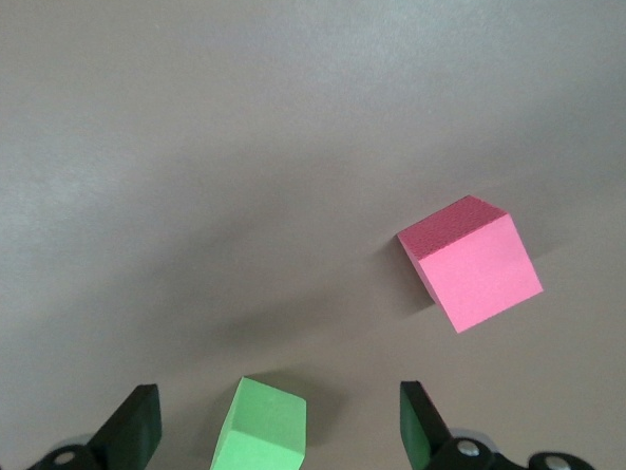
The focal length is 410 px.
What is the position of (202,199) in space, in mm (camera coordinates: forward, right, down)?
(294, -80, -26)

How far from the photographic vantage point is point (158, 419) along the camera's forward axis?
0.478 feet

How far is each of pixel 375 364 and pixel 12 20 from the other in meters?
0.35

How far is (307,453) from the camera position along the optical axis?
1.193ft

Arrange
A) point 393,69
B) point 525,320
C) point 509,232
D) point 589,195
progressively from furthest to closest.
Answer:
1. point 525,320
2. point 589,195
3. point 393,69
4. point 509,232

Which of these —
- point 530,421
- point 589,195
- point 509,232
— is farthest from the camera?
point 530,421

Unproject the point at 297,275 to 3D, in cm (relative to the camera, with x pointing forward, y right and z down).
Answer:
(31.3, -1.2, 3.1)

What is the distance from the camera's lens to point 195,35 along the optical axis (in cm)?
26.3

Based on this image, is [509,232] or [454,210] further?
[454,210]

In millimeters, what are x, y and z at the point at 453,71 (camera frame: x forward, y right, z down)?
(272, 93, -109)

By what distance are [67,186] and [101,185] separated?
2.5 cm

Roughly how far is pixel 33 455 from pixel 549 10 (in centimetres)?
53.8

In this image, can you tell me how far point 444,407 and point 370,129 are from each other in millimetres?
243

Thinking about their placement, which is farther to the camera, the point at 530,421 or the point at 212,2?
the point at 530,421

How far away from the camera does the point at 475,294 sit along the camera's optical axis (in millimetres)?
254

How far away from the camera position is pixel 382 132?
28.3cm

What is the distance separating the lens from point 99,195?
29.2cm

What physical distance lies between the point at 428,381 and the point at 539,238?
14.6cm

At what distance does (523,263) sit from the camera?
250 millimetres

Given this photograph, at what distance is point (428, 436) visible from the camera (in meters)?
0.11

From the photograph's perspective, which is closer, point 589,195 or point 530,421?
point 589,195

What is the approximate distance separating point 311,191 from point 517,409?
262 millimetres

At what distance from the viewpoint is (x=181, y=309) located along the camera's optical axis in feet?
1.05
